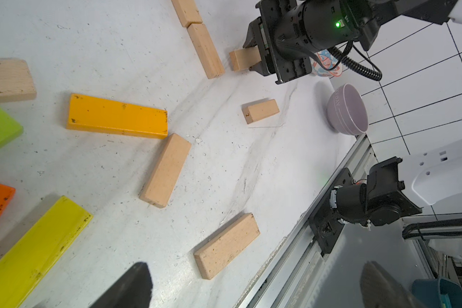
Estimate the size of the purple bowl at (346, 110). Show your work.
True span ≈ 10.5 cm
Edges: (336, 89), (355, 135)
Apparent span = √((355 − 336)² + (135 − 89)²) = 50 px
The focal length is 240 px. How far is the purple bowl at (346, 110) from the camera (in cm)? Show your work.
Depth = focal length × true span ÷ apparent span = 240 × 10.5 ÷ 50 = 50.4 cm
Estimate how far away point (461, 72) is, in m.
0.538
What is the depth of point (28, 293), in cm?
16.9
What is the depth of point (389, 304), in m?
0.074
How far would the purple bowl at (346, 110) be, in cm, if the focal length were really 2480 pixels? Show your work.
Depth = focal length × true span ÷ apparent span = 2480 × 10.5 ÷ 50 = 520.8 cm
